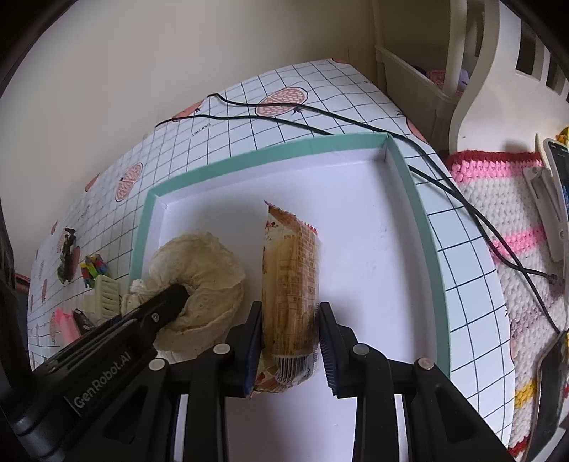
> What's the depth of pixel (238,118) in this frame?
About 0.238 m
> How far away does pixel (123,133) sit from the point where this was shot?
About 0.316 m
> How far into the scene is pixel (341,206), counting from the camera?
About 0.160 m
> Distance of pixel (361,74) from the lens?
About 0.222 m
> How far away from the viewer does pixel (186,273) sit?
About 0.138 m
